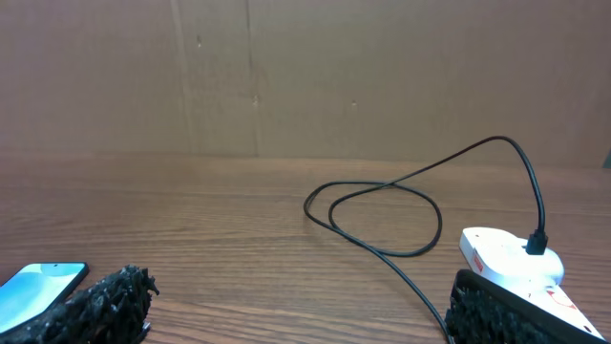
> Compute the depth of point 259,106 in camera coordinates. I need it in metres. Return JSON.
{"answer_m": 0.608}
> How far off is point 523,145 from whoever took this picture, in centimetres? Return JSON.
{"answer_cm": 57.5}
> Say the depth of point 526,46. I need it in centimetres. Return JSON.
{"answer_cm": 50.9}
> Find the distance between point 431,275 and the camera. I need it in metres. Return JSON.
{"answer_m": 0.341}
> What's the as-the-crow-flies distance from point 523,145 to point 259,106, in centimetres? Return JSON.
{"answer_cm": 50.6}
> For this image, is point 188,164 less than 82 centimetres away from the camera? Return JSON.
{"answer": true}
